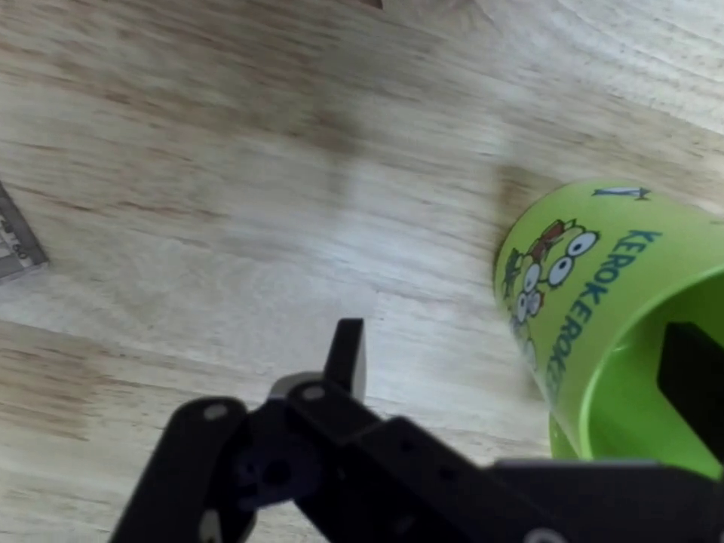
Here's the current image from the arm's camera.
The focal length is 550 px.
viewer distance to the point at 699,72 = 20.0cm
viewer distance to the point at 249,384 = 24.5cm
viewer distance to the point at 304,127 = 20.5cm
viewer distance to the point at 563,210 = 19.4cm
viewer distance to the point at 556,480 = 9.0cm
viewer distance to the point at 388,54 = 19.6cm
